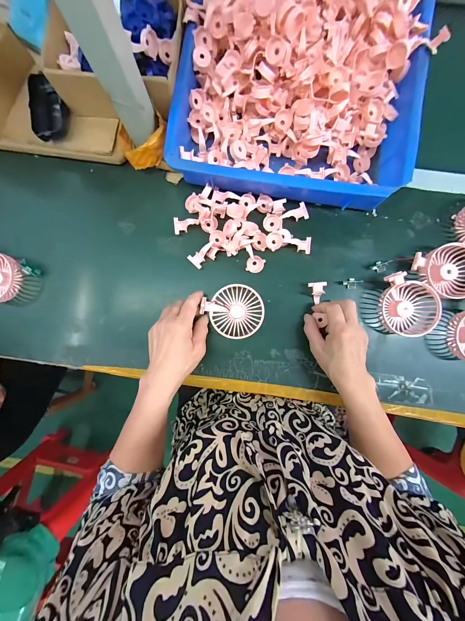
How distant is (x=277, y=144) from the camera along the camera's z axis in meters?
0.399

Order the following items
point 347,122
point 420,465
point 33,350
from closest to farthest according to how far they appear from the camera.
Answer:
point 347,122, point 33,350, point 420,465

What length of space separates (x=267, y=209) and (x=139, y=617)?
1.534ft

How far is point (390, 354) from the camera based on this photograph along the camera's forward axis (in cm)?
40.5

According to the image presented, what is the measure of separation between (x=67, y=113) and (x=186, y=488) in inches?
23.12

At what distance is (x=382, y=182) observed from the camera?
0.377 metres

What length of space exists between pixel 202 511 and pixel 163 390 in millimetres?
143

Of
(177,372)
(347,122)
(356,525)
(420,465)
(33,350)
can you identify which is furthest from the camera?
(420,465)

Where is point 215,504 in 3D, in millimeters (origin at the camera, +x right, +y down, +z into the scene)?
(-15, 176, 211)

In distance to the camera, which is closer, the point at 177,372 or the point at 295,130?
the point at 177,372

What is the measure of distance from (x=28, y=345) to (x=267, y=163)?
1.764ft

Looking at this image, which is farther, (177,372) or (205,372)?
(205,372)

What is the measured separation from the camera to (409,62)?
1.189ft

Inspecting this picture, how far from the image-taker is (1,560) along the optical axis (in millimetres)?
581

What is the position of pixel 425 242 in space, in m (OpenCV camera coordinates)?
(0.338, -0.119, 0.405)

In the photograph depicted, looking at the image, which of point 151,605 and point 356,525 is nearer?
point 151,605

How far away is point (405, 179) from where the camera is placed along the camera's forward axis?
338 mm

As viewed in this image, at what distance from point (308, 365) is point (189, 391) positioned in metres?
0.315

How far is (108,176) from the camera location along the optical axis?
0.423 metres

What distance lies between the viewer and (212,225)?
0.411m

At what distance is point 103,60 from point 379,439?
1.983ft

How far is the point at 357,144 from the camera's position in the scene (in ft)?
1.297

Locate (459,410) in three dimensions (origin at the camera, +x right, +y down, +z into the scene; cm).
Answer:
(39.0, 17.2, 39.8)
